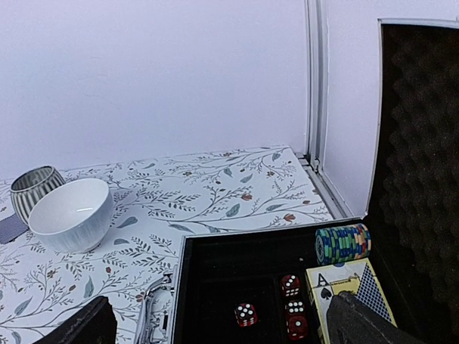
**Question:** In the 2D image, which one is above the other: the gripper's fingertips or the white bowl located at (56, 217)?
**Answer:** The white bowl located at (56, 217) appears above the gripper's fingertips in the 2D image.

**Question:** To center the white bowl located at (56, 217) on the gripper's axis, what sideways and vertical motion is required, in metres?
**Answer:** The gripper should go 0.223 metres left and 0.089 metres down.

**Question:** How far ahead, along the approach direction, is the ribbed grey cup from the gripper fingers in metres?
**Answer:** 0.210 metres in the pointing direction.

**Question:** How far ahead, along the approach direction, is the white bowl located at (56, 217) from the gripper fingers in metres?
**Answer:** 0.192 metres in the pointing direction.

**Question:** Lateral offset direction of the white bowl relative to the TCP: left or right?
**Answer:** Left.

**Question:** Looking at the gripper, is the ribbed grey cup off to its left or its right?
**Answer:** Left, as far as I can tell.

